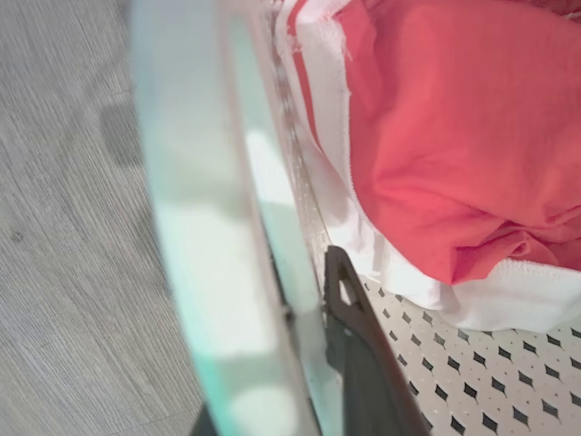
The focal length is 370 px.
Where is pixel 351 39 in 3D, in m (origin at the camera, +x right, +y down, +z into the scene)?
(0.020, -0.060, 0.122)

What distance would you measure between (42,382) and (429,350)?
0.396 m

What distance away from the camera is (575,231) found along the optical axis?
16.2 centimetres

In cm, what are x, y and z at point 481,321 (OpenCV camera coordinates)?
(9.4, 5.1, 17.7)

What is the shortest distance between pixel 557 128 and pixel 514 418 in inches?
4.72

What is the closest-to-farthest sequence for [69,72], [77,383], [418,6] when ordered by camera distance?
1. [418,6]
2. [69,72]
3. [77,383]

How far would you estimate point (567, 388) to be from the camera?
15.2 centimetres

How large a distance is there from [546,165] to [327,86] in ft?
0.297

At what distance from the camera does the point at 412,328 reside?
17.9cm

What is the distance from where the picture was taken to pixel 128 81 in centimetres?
30.0

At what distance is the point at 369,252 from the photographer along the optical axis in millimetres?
159

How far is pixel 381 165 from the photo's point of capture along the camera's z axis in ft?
0.427

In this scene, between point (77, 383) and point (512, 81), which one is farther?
point (77, 383)

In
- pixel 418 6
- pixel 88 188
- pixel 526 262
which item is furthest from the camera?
pixel 88 188

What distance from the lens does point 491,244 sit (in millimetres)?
163

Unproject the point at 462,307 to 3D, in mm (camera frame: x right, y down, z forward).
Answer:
(85, 44, 177)

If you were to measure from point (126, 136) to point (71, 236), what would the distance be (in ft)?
0.343

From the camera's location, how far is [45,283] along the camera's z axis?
35.3cm

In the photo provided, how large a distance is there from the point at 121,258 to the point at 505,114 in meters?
0.328

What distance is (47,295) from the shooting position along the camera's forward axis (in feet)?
1.173

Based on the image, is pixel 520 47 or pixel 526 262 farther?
pixel 526 262

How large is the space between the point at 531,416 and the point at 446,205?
9.6cm

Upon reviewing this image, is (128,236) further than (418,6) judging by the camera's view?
Yes
